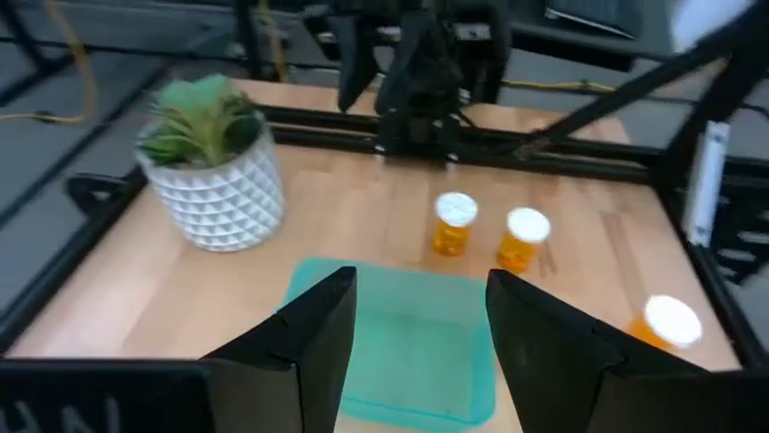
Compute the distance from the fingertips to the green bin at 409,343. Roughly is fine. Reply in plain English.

Straight-line range from the fingertips to the green bin at 409,343: 30 centimetres.

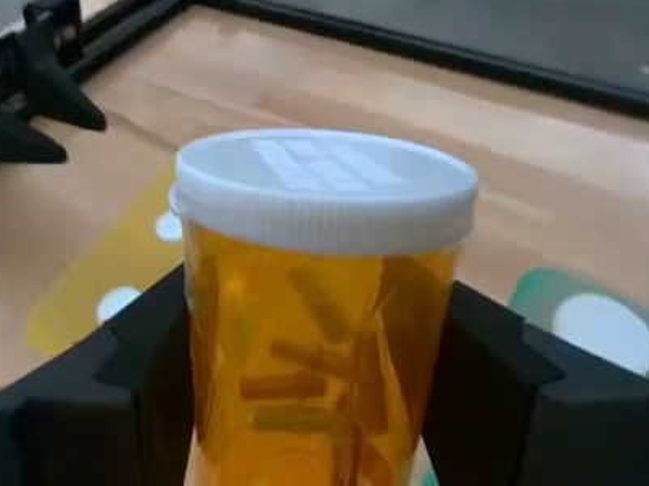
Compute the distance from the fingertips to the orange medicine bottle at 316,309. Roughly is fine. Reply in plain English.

Straight-line range from the fingertips to the orange medicine bottle at 316,309: 3 centimetres.

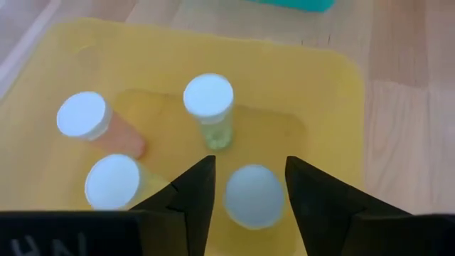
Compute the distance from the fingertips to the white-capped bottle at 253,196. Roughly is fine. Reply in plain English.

Straight-line range from the fingertips to the white-capped bottle at 253,196: 2 centimetres.

